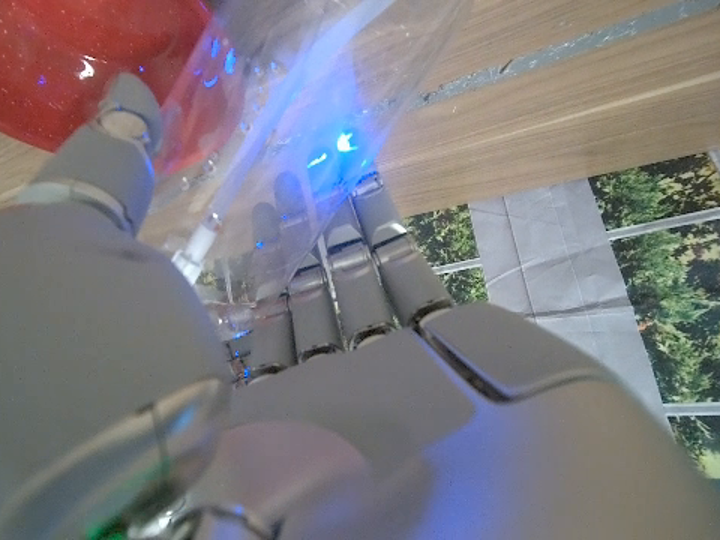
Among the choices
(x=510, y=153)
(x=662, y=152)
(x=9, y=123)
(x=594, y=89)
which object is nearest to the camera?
(x=9, y=123)

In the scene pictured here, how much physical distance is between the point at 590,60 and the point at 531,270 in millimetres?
263

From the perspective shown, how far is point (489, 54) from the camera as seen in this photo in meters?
0.275

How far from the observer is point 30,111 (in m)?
0.184

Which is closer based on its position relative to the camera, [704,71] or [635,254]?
[704,71]

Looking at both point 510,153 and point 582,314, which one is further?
point 582,314

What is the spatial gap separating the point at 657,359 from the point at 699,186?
20.1 centimetres

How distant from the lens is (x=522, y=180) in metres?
0.495

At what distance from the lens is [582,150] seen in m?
0.442

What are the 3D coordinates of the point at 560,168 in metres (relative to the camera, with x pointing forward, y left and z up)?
(0.476, -0.247, 0.117)

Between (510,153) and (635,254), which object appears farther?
(635,254)

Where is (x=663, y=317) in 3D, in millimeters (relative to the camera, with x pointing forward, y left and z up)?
(462, -352, -53)

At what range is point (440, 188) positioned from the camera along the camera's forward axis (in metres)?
0.483

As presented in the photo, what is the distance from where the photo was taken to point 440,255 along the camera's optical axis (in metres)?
0.546

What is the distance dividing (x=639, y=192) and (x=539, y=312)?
0.607 feet

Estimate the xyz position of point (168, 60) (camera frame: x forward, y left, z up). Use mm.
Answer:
(206, 126, 126)

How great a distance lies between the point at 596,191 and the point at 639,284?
0.400 ft

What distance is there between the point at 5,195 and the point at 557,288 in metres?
0.702

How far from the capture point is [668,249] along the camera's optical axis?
475 mm

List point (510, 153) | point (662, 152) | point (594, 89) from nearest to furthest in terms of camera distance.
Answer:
point (594, 89) → point (510, 153) → point (662, 152)

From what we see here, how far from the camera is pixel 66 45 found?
186 millimetres

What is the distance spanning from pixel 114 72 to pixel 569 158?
1.580ft

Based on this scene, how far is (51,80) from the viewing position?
0.189m
